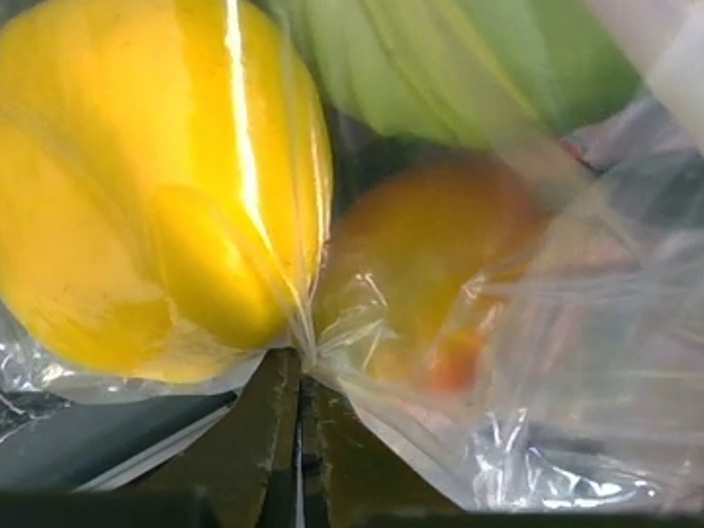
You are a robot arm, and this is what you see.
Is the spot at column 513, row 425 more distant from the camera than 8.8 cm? Yes
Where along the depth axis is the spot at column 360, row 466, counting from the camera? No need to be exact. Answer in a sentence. That's 9 cm.
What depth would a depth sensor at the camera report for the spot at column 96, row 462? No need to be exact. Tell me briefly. About 22 cm.
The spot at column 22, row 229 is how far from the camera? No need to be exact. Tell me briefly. Estimated at 13 cm.
